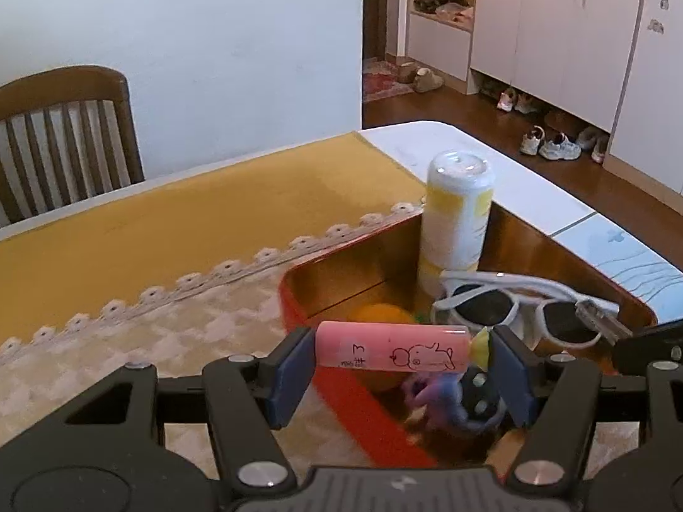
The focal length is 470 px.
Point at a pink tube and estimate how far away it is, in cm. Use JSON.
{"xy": [380, 347], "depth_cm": 14.6}
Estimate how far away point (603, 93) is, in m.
1.97
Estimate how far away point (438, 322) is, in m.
0.31
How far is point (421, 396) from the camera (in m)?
0.24
